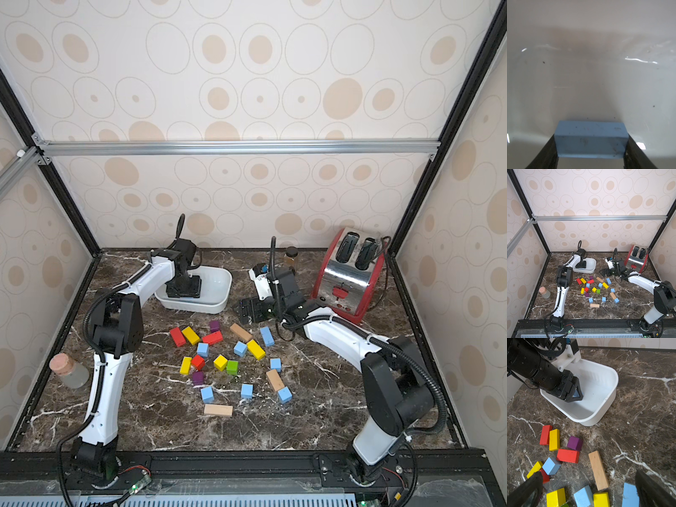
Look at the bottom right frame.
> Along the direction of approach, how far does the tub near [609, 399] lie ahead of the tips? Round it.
Close to 17cm.
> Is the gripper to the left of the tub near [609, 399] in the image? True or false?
True.
